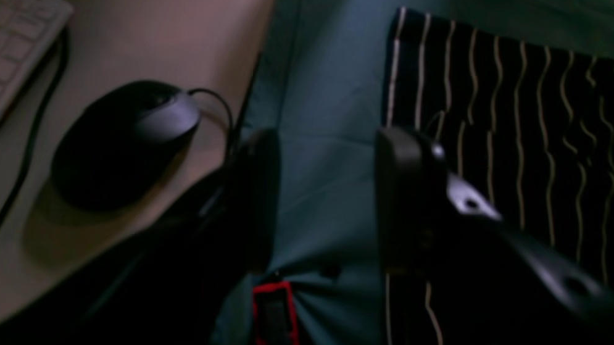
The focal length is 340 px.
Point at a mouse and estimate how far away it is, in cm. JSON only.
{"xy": [122, 136], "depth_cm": 21.8}
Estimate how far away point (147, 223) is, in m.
0.231
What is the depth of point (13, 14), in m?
0.245
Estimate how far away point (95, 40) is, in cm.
26.6
